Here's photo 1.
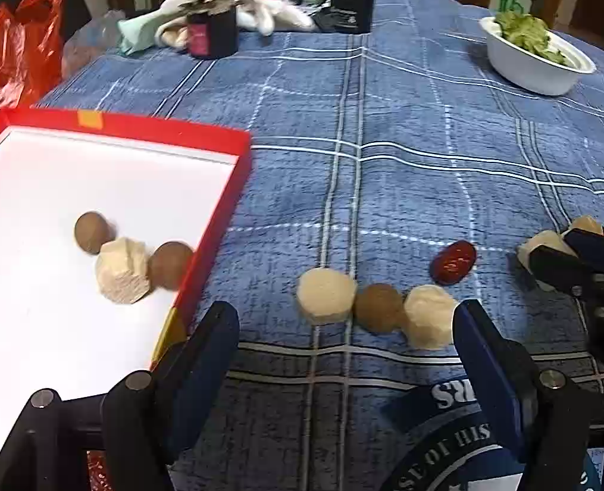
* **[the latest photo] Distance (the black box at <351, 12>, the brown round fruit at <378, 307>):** 14.9 inches.
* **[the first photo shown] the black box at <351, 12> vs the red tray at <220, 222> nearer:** The red tray.
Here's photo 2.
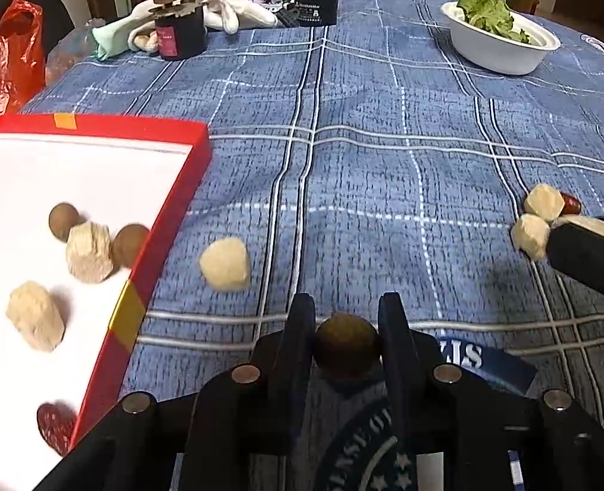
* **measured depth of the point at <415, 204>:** 8.5 inches.
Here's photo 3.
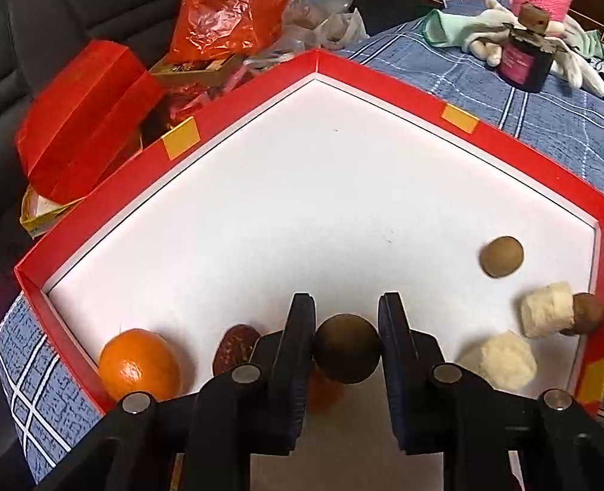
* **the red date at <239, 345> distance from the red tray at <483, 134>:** 8.1 inches.
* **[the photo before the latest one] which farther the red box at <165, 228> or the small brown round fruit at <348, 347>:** The red box.
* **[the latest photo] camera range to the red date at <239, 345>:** 5.6 inches.
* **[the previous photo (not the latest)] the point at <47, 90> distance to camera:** 12.7 inches.
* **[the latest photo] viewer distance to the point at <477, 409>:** 2.6 inches.
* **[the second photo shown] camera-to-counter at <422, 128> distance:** 10.5 inches.
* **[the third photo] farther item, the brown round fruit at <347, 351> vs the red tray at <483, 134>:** The red tray.
